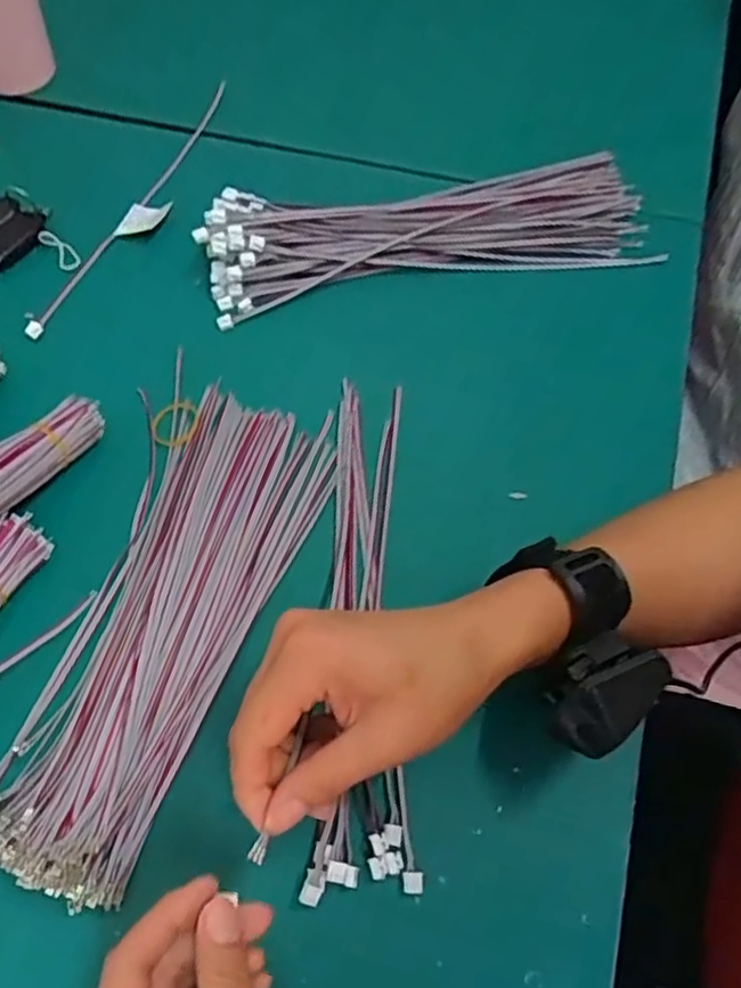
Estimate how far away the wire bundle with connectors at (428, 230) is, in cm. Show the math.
Opposite edges: (208, 266), (639, 197)
Real size ≈ 30.4 cm
Size in pixels = √((639 - 208)² + (266 - 197)²) = 436 px
Focal length ≈ 740 px
Distance from the camera = focal length · real size / size in pixels = 740 · 30.4 / 436 = 51.6 cm
